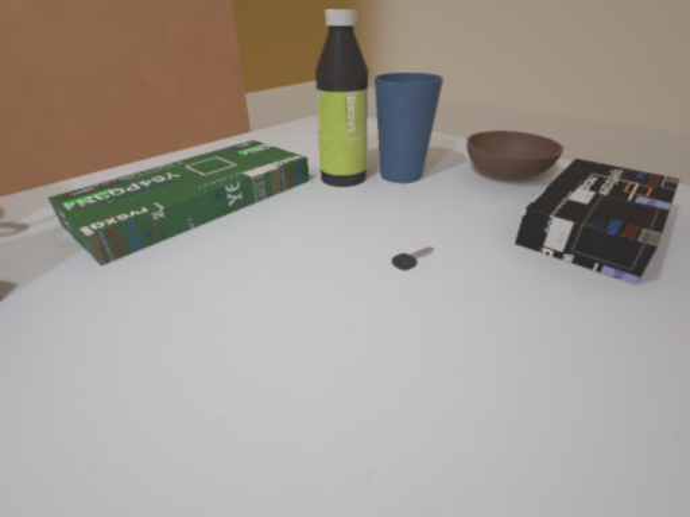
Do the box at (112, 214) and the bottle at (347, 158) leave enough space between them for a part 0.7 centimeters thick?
yep
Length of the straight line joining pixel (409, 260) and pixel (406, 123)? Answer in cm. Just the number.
17.4
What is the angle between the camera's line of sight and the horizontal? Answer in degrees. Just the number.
34
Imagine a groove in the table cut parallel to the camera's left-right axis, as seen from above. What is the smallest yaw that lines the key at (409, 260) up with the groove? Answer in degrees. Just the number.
35
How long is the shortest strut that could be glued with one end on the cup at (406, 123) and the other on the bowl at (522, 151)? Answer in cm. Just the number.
4.8
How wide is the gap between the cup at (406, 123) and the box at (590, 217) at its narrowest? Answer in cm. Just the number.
13.8
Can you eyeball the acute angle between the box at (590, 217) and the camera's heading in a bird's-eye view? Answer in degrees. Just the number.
41
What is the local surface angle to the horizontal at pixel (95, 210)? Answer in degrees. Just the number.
0
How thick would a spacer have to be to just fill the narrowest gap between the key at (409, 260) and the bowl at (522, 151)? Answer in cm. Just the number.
16.4
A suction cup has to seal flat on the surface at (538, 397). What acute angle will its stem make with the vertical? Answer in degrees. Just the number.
0
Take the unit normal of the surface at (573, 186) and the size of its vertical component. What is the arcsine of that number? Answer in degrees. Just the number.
90
